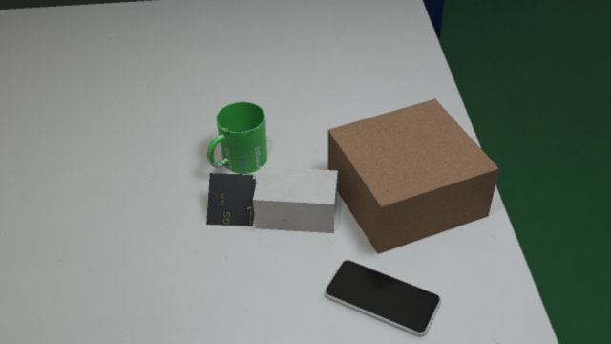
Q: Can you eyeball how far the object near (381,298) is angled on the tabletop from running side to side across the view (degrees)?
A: 28 degrees
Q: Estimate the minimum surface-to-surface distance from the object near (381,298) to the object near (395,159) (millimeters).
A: 31 mm
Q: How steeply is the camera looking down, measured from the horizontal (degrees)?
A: 43 degrees
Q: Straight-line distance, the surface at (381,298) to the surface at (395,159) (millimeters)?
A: 195 mm
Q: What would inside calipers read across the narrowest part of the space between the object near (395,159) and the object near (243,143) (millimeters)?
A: 101 mm
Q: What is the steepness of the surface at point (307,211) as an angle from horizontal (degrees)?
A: 90 degrees
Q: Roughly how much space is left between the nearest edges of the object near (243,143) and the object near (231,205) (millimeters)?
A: 29 mm
